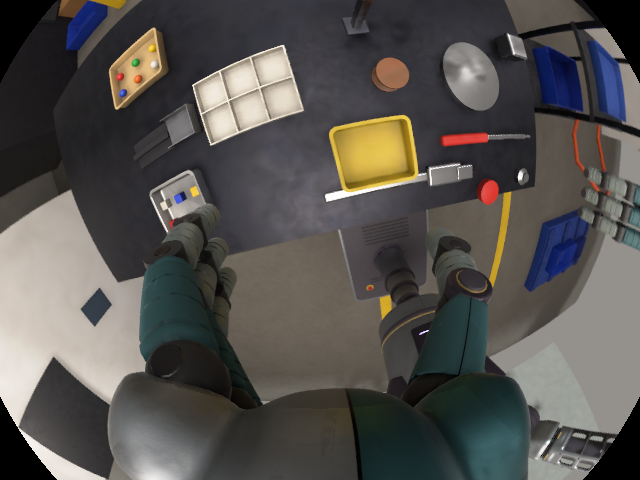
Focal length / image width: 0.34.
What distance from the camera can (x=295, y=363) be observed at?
2373 millimetres

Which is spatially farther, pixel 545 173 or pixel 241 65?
pixel 545 173

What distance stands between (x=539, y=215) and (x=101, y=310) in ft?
13.889

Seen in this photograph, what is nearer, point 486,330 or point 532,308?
point 486,330

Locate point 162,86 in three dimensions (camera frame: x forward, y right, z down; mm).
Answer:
(337, -397, -387)

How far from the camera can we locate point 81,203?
475mm

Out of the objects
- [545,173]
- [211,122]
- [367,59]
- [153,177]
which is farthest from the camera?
[545,173]

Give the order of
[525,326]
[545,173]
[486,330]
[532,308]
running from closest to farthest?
[486,330] < [545,173] < [532,308] < [525,326]

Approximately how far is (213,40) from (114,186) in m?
0.538

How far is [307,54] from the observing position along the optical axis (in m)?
0.331

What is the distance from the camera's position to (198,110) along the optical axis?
0.381 m

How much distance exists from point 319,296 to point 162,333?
1786 mm

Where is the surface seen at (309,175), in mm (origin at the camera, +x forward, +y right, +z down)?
(465, -23, -144)

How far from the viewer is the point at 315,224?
0.524m

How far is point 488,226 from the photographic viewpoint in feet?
4.704

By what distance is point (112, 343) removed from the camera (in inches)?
43.39

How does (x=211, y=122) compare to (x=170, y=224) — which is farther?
(x=170, y=224)

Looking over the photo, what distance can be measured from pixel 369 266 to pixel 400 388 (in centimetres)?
83.1

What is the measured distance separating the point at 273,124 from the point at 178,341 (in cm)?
45.7

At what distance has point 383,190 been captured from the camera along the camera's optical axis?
47.9cm

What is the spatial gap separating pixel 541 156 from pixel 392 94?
2.015 metres

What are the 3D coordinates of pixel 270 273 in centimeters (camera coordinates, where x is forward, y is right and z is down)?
(166.8, -39.5, 26.7)

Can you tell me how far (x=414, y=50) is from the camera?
310 millimetres
